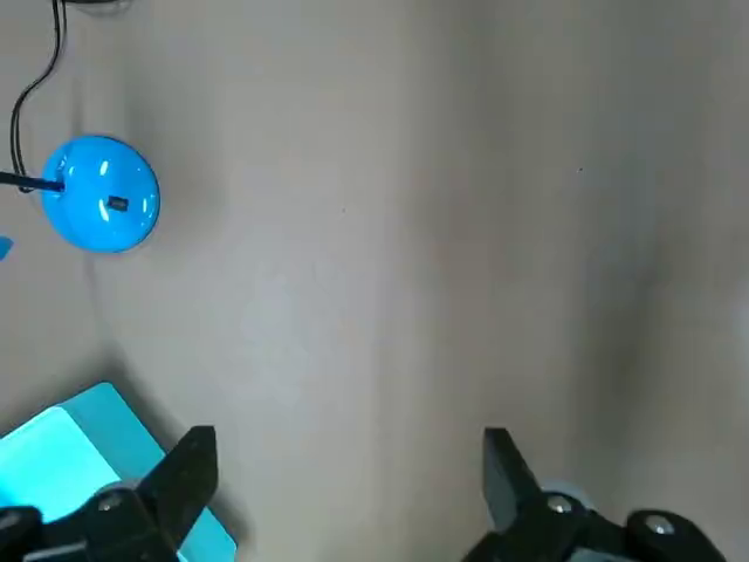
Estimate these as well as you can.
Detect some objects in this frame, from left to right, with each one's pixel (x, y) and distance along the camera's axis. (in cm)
- cyan box: [53, 463]; 61.6 cm
- shiny blue ball: [109, 201]; 54.0 cm

